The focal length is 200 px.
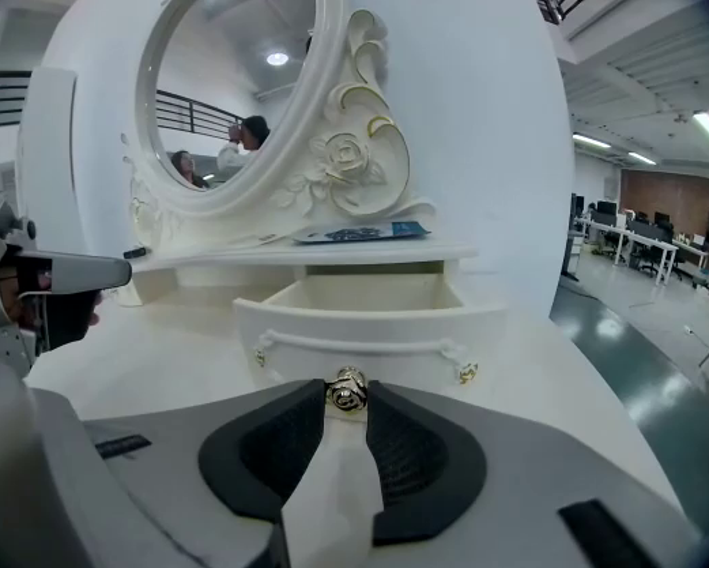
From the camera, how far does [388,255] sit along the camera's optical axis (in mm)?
162

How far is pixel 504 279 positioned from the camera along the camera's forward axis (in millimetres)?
317

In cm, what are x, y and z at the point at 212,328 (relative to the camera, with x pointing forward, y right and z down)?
(24.9, -19.7, 6.4)

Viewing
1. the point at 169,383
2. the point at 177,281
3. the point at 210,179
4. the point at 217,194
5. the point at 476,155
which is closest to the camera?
the point at 169,383

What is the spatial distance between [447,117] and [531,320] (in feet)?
1.016

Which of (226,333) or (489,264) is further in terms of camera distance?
(489,264)

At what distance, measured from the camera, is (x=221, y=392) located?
0.160 metres

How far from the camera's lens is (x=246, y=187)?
275 millimetres

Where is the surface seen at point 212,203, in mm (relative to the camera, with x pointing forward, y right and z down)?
(294, -242, -137)

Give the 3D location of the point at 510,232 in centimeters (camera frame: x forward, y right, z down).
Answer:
(29.3, 26.3, -8.4)

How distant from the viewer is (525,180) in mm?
258

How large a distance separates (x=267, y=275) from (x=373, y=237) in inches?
9.31

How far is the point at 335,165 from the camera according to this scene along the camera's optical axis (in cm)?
23.8

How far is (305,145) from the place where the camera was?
0.247m

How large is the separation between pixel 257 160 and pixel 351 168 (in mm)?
145

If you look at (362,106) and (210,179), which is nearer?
(362,106)

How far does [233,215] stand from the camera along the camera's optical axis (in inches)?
12.06

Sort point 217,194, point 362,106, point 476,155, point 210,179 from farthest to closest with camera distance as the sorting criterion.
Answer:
point 210,179, point 217,194, point 476,155, point 362,106

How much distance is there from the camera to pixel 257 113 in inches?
10.42

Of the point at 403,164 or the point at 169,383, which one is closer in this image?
the point at 169,383

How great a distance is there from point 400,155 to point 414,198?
0.058m

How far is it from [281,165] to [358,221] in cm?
13.9

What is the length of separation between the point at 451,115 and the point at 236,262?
1.174ft
